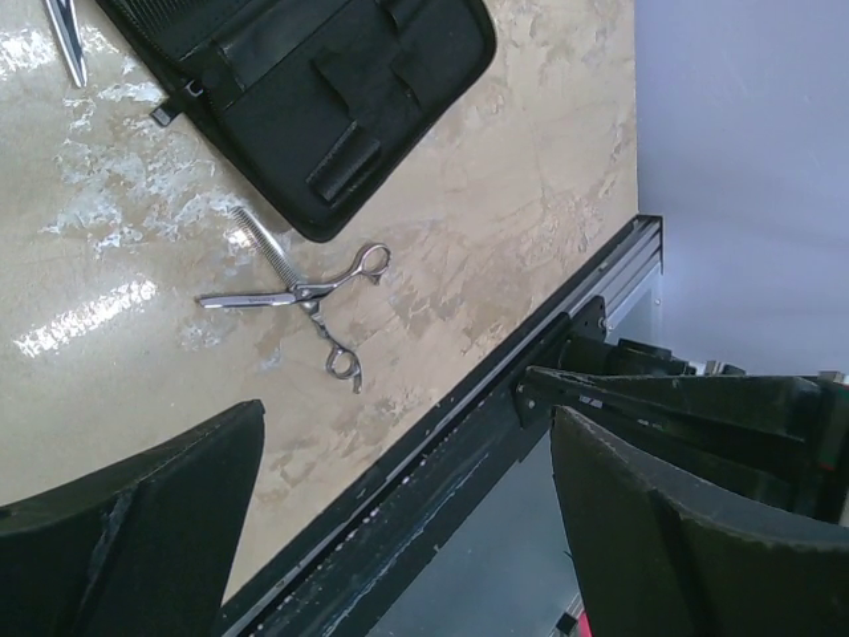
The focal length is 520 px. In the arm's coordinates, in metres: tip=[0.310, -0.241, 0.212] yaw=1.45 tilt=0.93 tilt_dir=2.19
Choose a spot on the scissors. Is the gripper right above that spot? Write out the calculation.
Scissors: pixel (66, 29)
Spot straight below the gripper: (157, 296)
Error right in the picture ≈ -0.023 m
Error up in the picture ≈ 0.126 m
Picture right, in the arm's axes = (cos(yaw), sin(yaw)) = (cos(1.45), sin(1.45)) = (0.121, 0.993)
Picture up, in the arm's axes = (-sin(yaw), cos(yaw)) = (-0.993, 0.121)
Move = error right × picture right + error up × picture up = -0.023 × (0.121, 0.993) + 0.126 × (-0.993, 0.121) = (-0.128, -0.008) m
Target = tip + move = (0.310, -0.241) + (-0.128, -0.008) = (0.182, -0.249) m
Length of the move = √((-0.128)² + (-0.008)²) = 0.128 m
Lined up (within 0.02 m)? 0.128 ≥ 0.02, so no
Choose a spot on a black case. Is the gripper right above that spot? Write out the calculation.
Black case: pixel (316, 93)
Spot straight below the gripper: (157, 296)
Error right in the picture ≈ 0.096 m
Error up in the picture ≈ 0.111 m
Picture right, in the arm's axes = (cos(yaw), sin(yaw)) = (cos(1.45), sin(1.45)) = (0.121, 0.993)
Picture up, in the arm's axes = (-sin(yaw), cos(yaw)) = (-0.993, 0.121)
Move = error right × picture right + error up × picture up = 0.096 × (0.121, 0.993) + 0.111 × (-0.993, 0.121) = (-0.099, 0.109) m
Target = tip + move = (0.310, -0.241) + (-0.099, 0.109) = (0.211, -0.132) m
Length of the move = √((-0.099)² + 0.109²) = 0.147 m
Lined up (within 0.02 m)? 0.147 ≥ 0.02, so no
